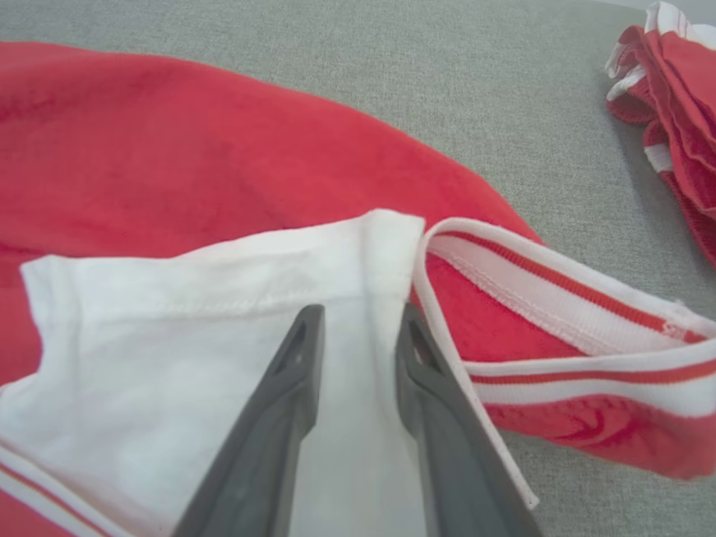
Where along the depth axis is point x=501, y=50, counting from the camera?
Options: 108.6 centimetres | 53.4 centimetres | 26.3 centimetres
26.3 centimetres
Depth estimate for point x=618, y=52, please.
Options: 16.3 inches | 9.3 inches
9.3 inches
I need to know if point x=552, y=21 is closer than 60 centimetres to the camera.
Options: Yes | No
Yes
